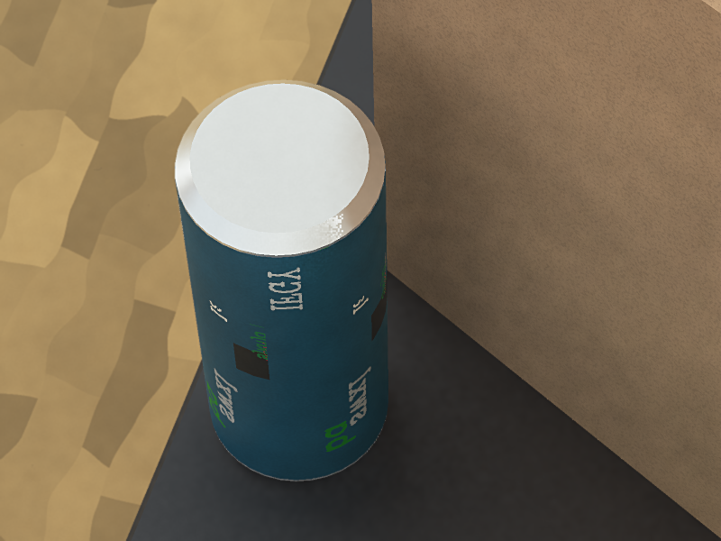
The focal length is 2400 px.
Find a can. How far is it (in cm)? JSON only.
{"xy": [288, 274], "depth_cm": 59.8}
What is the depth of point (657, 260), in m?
0.608
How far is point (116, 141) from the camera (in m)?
1.530
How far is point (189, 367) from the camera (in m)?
1.444
